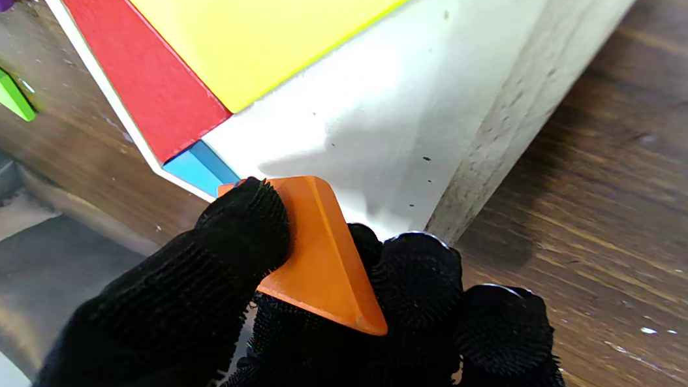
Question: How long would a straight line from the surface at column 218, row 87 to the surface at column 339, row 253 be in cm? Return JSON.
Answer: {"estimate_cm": 6.6}

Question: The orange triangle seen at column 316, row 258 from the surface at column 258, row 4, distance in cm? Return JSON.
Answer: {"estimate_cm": 6.2}

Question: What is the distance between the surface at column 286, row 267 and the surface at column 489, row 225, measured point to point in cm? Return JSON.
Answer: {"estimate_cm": 6.4}

